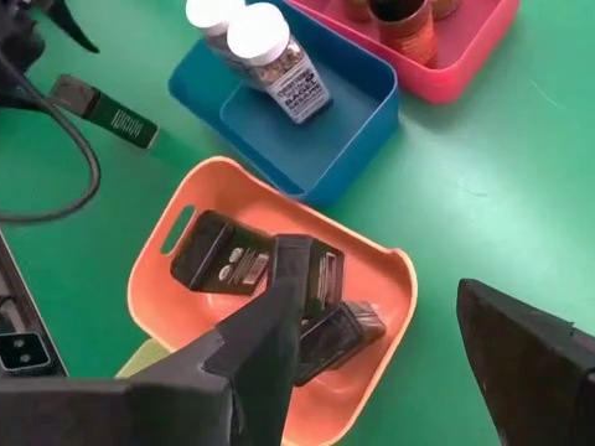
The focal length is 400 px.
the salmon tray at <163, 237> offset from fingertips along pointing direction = 0.202 m
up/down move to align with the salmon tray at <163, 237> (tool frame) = Down by 0.066 m
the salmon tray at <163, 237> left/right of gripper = Left
